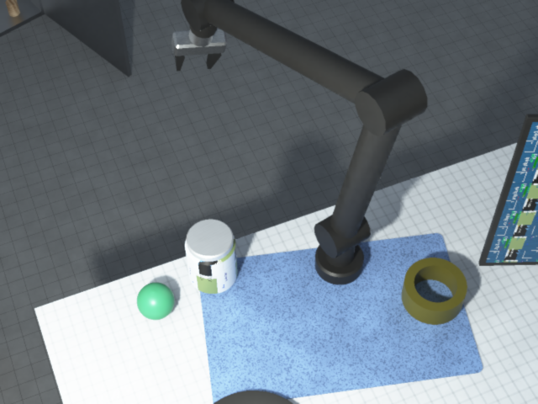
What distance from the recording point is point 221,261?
1.614m

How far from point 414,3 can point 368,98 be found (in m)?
2.064

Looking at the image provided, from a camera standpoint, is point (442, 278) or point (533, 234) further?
point (442, 278)

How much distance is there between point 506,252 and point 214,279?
19.82 inches

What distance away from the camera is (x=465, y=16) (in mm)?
3175

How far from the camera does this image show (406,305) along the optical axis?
1664 millimetres

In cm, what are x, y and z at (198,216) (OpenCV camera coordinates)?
(-20.1, 4.2, 268.3)

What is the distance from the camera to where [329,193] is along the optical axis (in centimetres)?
273.2

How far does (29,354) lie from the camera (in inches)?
95.46

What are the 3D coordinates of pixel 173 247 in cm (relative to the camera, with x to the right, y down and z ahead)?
(-26.7, 12.8, 262.0)

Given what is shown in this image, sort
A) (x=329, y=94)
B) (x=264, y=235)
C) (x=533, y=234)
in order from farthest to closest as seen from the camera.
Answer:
(x=329, y=94) > (x=264, y=235) > (x=533, y=234)

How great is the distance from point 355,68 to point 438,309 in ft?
1.651

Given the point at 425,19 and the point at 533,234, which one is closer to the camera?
the point at 533,234

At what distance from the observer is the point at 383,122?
4.106ft

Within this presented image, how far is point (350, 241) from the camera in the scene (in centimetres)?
161.3

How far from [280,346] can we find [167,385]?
205mm

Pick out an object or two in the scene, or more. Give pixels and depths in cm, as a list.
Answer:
- ball [155, 300]: 161.8 cm
- jar [211, 256]: 159.9 cm

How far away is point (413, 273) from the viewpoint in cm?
166.3
